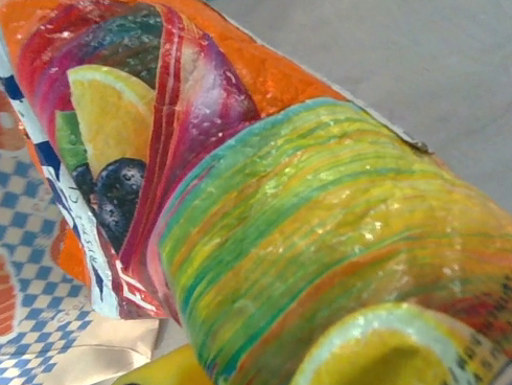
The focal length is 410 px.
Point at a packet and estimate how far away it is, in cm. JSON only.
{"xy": [353, 292], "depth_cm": 4.8}
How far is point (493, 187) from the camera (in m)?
0.380
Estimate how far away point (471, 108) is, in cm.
41.0
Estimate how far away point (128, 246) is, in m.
0.064
